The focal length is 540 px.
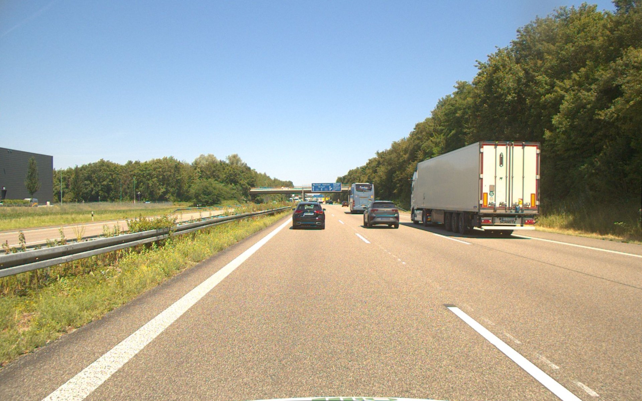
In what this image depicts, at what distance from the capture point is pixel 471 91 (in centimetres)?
6481

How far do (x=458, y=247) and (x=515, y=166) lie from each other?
19.6 feet

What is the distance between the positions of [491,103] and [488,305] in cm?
4385

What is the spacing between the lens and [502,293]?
9.05m

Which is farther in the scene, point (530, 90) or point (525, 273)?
point (530, 90)

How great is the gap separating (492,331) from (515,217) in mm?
16824

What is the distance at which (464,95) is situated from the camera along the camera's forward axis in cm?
6438

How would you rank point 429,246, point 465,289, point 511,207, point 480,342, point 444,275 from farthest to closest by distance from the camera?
point 511,207 > point 429,246 > point 444,275 > point 465,289 > point 480,342

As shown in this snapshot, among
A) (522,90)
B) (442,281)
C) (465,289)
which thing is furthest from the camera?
(522,90)

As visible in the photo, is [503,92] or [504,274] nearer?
[504,274]

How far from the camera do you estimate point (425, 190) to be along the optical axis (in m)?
34.3

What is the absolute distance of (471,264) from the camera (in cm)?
1332

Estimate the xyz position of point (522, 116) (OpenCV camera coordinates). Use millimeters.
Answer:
(16963, -6645, 46658)

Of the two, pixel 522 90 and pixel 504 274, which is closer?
pixel 504 274

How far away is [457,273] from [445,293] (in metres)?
2.86

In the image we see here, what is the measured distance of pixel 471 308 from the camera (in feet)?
25.6

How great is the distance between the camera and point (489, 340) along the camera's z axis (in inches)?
237

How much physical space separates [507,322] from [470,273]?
4713 mm

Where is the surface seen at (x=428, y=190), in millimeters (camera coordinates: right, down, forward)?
(6275, -385, 33293)

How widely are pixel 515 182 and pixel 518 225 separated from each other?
126 inches

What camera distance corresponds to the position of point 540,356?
17.6 feet

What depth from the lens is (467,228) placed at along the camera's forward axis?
25274mm

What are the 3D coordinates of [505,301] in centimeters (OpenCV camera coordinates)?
(275, 153, 828)
